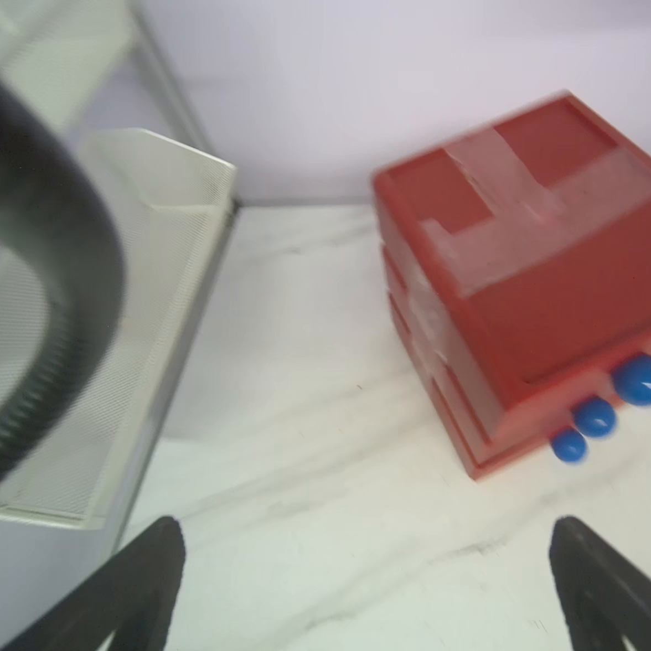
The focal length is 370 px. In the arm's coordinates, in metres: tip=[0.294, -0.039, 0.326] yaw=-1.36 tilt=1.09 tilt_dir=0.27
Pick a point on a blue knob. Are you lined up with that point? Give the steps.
Blue knob: at (640, 377)
Going straight down, the gripper lands at: (415, 591)
Gap right in the picture ≈ 0.144 m
Gap up in the picture ≈ 0.089 m
Picture right, in the arm's axes = (cos(yaw), sin(yaw)) = (cos(-1.36), sin(-1.36)) = (0.209, -0.978)
Picture up, in the arm's axes = (-sin(yaw), cos(yaw)) = (0.978, 0.209)
Move = gap right × picture right + gap up × picture up = 0.144 × (0.209, -0.978) + 0.089 × (0.978, 0.209) = (0.117, -0.122) m
Goal = tip + move = (0.294, -0.039) + (0.117, -0.122) = (0.411, -0.161) m
Length of the move = √(0.117² + (-0.122)²) = 0.169 m
Lined up (within 0.02 m)? 0.169 ≥ 0.02, so no
